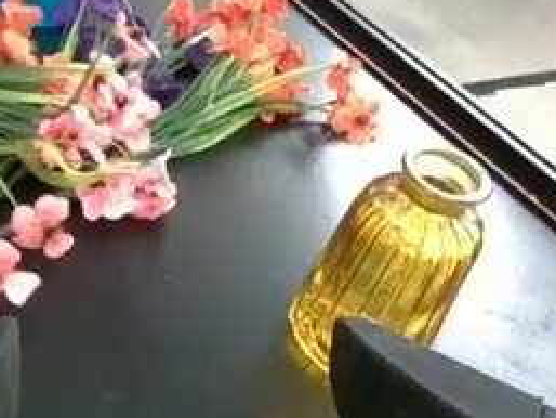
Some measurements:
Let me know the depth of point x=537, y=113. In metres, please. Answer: 2.451 metres
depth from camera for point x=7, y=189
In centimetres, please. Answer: 36.9 centimetres
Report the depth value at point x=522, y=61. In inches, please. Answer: 106.7 inches
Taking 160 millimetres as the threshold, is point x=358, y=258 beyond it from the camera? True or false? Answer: True
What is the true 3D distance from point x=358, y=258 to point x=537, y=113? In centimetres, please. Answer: 230.0 centimetres
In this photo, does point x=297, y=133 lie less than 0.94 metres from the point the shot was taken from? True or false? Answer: True
